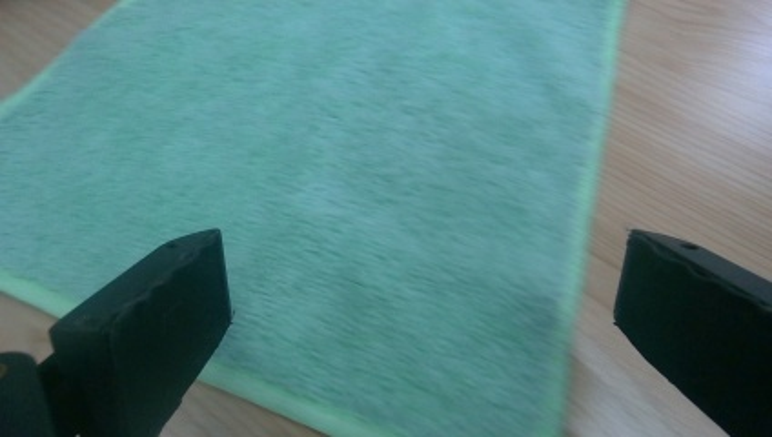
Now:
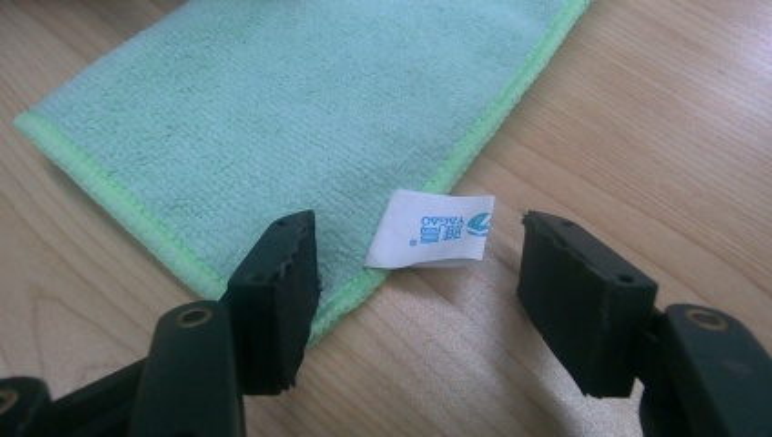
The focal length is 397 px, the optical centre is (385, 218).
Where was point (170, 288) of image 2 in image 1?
hidden
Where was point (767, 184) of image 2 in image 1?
[677, 211]
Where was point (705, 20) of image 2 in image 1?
[626, 65]
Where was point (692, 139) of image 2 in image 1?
[613, 172]
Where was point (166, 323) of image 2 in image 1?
on the gripper
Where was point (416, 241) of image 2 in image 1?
moved
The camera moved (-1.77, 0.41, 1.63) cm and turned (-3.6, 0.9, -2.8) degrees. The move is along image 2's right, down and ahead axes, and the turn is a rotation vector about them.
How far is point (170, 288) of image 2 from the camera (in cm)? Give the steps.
In image 1: hidden, so can't triangulate
Depth by eye ≈ 10.7 cm
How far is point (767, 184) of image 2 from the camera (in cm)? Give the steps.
In image 1: (677, 211)
Lens distortion: small
With the camera's turn undone = (677, 211) rotated by (3.6, -0.9, 2.8) degrees = (669, 200)
Disparity in x = 669 − 767 = -98 px
Pixels from centre = 669 − 385 = 284 px
Depth = (focal length × move right − pixels from centre × move ahead) ÷ disparity = (397 × (-1.77) − 284 × 1.63) ÷ (-98) = (-702.69 − 462.92) ÷ (-98) = -1165.61 ÷ (-98) = 11.9 cm
